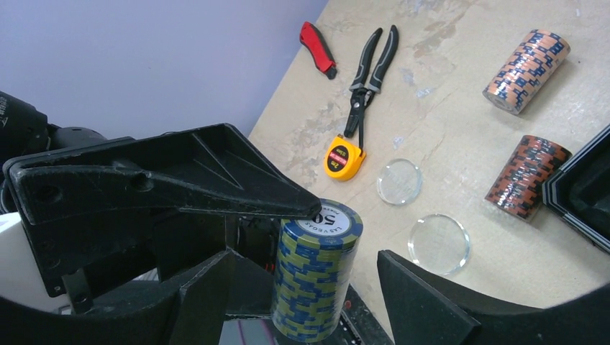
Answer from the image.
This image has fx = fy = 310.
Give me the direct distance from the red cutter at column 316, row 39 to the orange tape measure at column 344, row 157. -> 25.7 cm
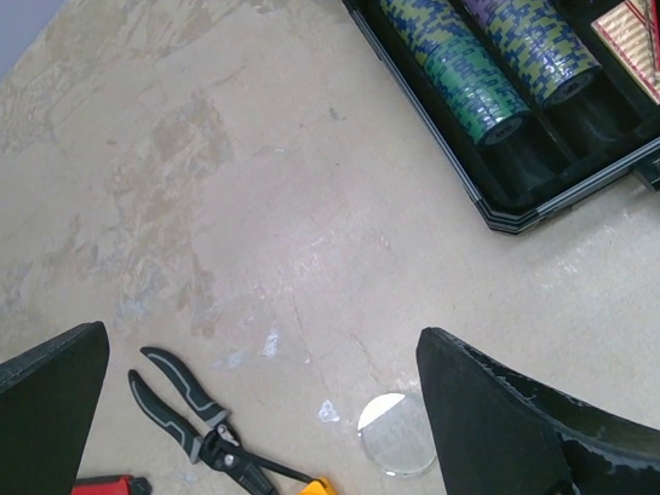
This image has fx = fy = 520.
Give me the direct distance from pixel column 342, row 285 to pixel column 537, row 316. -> 13.8 cm
